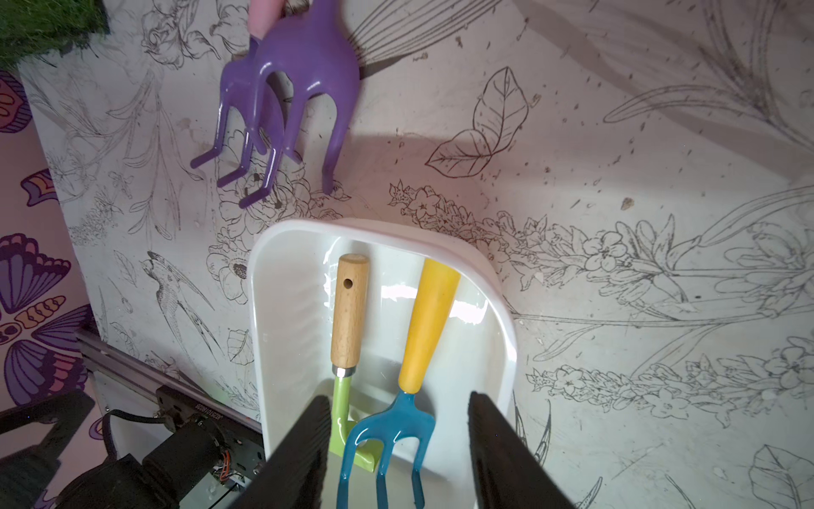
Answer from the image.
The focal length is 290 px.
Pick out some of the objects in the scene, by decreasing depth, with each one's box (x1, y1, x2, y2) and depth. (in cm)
1. purple garden fork: [190, 37, 284, 209]; 21.8 cm
2. white plastic bin: [248, 219, 517, 509]; 20.6 cm
3. green garden tool: [329, 254, 382, 473]; 20.4 cm
4. blue garden fork: [337, 259, 460, 509]; 17.9 cm
5. purple garden fork: [244, 0, 360, 195]; 17.6 cm

